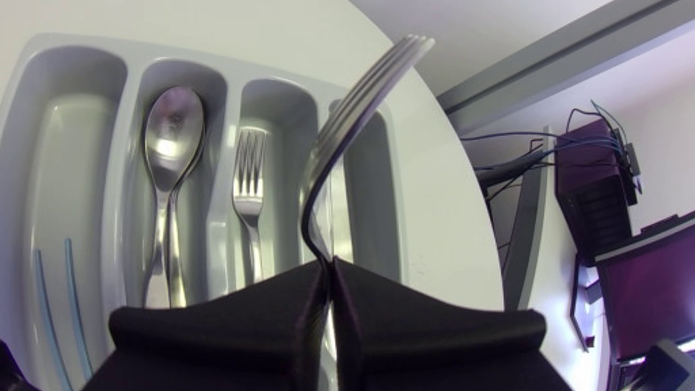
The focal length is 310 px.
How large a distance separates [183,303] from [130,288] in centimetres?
3.7

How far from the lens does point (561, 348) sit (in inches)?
21.95

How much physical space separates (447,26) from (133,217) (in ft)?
2.044

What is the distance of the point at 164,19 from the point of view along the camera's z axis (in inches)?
8.14

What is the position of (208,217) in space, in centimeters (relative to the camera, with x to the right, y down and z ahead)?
(-8.4, 1.4, 17.5)

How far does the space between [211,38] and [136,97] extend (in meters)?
0.130

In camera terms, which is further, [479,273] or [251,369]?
[479,273]

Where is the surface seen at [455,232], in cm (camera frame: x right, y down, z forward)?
(13.3, 4.6, 36.2)

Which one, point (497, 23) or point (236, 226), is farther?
point (497, 23)

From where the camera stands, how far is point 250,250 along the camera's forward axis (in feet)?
0.694

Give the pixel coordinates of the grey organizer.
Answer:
(4, 159)

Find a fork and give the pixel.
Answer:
[352,105]

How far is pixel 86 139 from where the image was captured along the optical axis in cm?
15.4

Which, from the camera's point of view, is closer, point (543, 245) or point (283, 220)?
point (283, 220)

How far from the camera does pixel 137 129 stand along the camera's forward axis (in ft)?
0.517

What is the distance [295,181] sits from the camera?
0.729 feet

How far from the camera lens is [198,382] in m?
0.038

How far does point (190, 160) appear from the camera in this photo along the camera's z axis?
0.187 metres

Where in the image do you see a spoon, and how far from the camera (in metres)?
[171,132], 0.174 metres

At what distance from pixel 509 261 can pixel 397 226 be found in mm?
539
